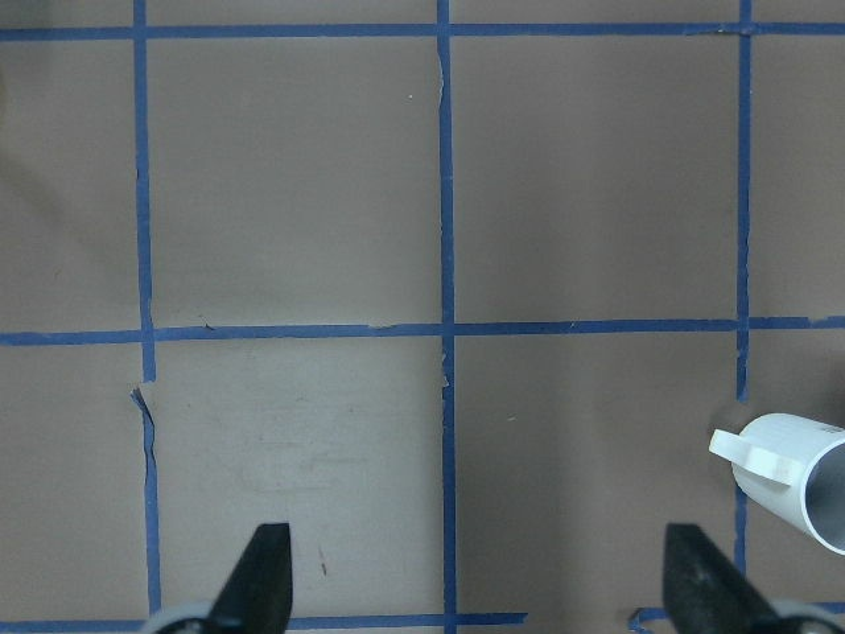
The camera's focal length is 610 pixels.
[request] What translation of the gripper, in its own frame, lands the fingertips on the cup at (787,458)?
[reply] 23.4 cm right, 6.5 cm down, 24.9 cm forward
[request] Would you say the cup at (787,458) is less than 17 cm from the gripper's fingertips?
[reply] no
